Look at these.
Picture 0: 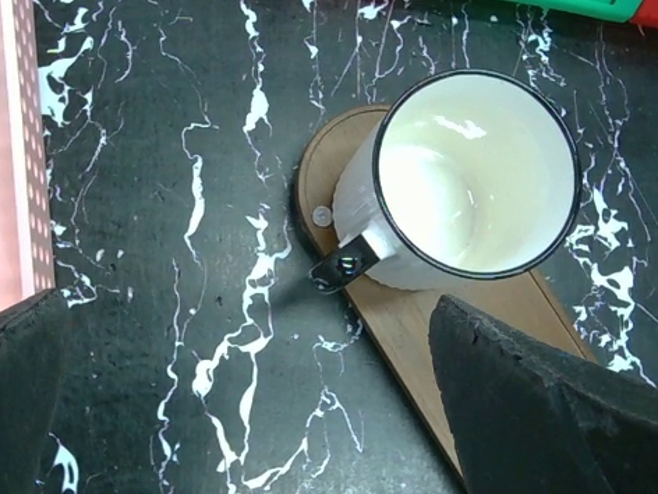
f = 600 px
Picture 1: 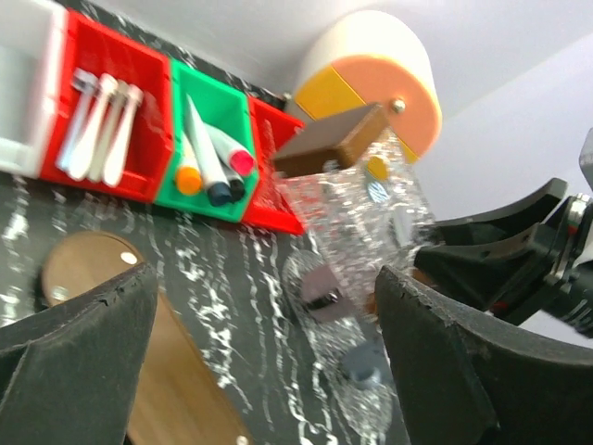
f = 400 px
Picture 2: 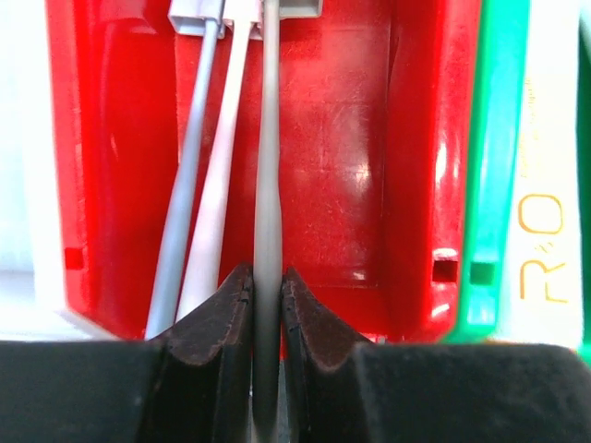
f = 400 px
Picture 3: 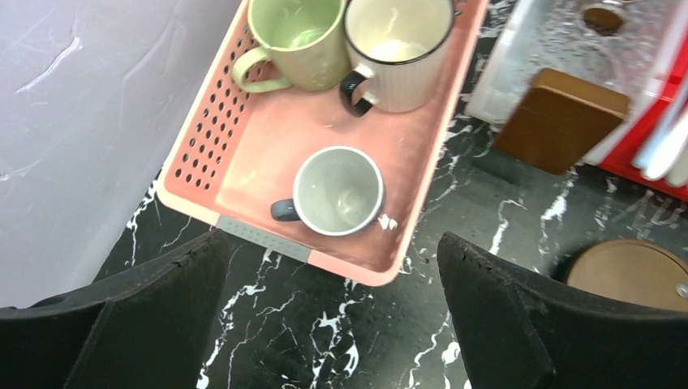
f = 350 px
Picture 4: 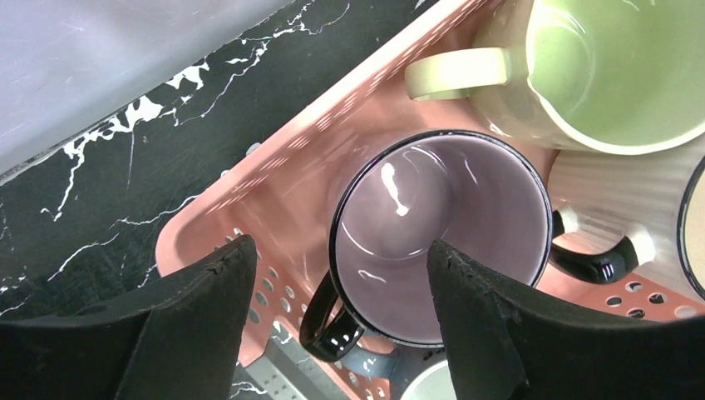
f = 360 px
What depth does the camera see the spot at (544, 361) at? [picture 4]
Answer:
Approx. 2.5 inches
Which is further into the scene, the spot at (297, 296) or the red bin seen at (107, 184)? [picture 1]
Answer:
The spot at (297, 296)
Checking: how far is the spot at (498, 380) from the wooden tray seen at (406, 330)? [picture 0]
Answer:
Approx. 8.9 inches
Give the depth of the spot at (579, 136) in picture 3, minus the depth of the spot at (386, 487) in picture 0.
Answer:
-4.4 inches
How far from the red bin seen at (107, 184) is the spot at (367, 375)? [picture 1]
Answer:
Approx. 15.8 inches
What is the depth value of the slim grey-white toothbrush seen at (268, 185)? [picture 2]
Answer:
Approx. 5.3 inches
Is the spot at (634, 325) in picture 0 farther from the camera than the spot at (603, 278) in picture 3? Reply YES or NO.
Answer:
YES
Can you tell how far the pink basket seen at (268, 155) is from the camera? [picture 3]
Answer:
Approx. 14.5 inches
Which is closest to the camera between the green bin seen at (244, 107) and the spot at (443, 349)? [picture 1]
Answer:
The spot at (443, 349)
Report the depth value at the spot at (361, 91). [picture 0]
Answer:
Approx. 14.9 inches
